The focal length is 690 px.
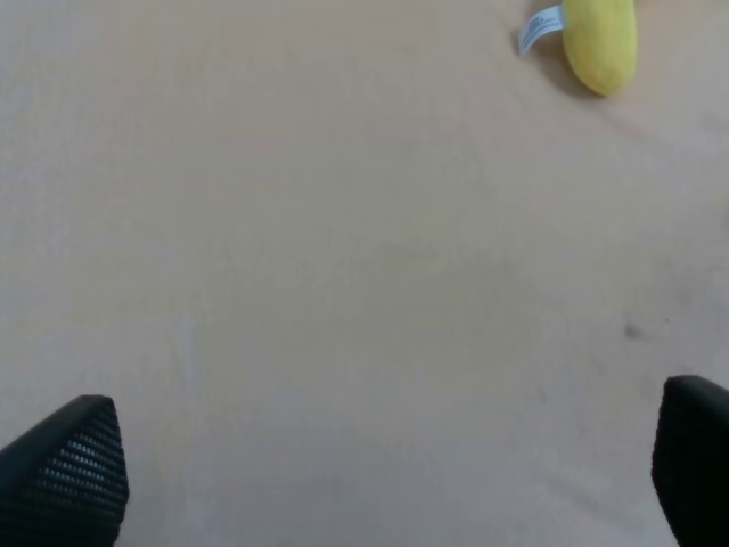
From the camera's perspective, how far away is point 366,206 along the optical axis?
422mm

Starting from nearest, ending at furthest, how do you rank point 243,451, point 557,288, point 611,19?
point 243,451
point 557,288
point 611,19

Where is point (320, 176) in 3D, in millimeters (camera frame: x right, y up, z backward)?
(-29, 62, -432)

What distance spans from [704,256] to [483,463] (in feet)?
0.60

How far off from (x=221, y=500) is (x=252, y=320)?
9.6 centimetres

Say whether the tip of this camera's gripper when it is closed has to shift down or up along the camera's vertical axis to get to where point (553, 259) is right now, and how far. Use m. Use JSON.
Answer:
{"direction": "up", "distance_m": 0.037}

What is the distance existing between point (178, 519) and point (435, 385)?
0.14 metres

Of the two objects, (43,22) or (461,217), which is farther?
(43,22)

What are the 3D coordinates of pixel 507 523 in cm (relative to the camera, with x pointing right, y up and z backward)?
(6.8, -12.0, -33.9)

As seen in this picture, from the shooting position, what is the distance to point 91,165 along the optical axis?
433mm

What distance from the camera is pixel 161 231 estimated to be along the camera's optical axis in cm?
41.2

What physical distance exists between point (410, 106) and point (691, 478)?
0.38m

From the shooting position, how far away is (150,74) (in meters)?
0.47

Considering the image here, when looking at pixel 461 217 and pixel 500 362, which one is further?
pixel 461 217

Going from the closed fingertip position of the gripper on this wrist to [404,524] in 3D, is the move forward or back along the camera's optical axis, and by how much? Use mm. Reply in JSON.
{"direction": "forward", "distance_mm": 218}

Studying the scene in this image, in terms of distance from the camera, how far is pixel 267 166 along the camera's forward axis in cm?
43.5

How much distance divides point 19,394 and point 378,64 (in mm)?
300

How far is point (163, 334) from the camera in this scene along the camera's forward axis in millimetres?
382

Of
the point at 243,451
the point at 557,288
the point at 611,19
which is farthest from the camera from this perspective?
the point at 611,19

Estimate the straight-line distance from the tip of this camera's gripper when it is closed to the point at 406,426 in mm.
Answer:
246

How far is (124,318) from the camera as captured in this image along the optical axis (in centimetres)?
38.6

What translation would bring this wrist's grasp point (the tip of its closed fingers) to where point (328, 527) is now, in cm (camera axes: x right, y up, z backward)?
(-2.3, -9.4, -21.8)

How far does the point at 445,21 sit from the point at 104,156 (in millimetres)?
250

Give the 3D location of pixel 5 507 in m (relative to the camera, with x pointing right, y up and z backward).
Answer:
(-0.044, -0.028, -0.085)

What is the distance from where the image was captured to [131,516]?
33.9 cm

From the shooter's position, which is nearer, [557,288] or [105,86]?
[557,288]

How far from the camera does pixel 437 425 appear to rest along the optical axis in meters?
0.36
